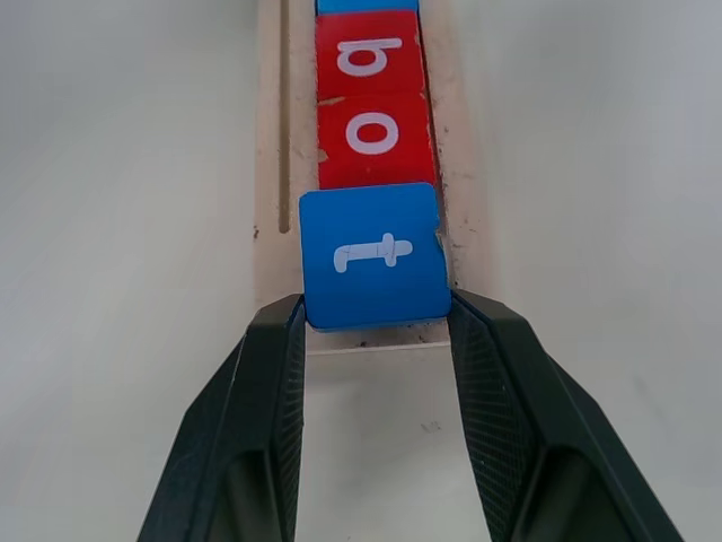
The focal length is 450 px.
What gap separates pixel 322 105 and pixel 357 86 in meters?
0.011

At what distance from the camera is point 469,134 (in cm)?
12.6

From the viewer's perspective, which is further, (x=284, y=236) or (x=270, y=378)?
(x=284, y=236)

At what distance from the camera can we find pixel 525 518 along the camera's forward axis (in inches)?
2.46

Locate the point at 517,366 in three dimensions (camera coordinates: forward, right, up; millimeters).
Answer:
(65, 24, -14)

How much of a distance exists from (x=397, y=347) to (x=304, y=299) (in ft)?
0.081

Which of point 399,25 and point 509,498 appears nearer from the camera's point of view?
point 509,498

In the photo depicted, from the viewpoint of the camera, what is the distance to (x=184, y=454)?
0.193ft

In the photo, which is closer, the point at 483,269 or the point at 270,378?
the point at 270,378

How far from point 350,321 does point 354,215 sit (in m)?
0.023

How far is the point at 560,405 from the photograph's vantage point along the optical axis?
6.1cm

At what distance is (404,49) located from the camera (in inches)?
4.73

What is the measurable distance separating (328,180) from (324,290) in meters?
0.029

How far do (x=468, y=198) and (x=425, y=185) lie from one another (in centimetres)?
2.6

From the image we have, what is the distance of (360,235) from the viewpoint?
0.095 meters

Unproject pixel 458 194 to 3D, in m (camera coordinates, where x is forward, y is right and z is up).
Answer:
(0.120, 0.028, 0.020)

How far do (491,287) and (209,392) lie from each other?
7.9 centimetres

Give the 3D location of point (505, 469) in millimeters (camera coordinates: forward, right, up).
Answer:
(67, 23, -30)

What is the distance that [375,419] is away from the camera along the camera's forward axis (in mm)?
108

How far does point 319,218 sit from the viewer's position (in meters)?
0.097

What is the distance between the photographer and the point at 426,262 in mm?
94
